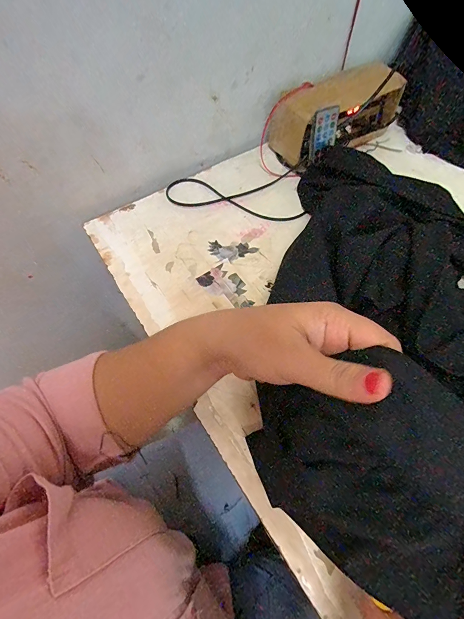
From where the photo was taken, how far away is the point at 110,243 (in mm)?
428

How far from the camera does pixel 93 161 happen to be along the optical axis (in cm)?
40.4

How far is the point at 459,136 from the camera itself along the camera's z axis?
478mm

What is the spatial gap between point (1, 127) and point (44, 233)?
0.525 ft

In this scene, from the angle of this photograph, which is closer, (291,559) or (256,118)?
(291,559)

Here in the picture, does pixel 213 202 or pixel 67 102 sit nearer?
pixel 67 102

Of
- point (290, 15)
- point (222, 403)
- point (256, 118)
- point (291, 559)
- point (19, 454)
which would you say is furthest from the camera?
point (256, 118)

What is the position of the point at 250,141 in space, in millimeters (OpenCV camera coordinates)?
(29, -261, 509)

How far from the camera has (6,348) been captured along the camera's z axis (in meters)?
0.514

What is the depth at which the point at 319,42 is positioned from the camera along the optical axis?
17.73 inches

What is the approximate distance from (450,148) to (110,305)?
0.598 meters

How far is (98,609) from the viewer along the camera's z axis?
0.592ft

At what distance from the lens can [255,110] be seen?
476 millimetres

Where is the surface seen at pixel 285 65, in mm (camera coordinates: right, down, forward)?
(74, -335, 449)

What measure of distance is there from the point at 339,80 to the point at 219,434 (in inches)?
19.28

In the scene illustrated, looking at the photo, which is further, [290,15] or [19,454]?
[290,15]

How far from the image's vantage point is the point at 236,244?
1.390ft

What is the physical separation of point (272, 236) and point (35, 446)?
0.337m

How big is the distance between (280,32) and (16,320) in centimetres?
54.7

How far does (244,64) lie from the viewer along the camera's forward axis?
41.9 centimetres

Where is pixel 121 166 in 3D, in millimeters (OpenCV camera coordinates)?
(-145, -188, 429)

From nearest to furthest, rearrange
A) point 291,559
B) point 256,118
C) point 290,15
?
point 291,559, point 290,15, point 256,118

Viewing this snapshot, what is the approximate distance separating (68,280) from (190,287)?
0.238 metres
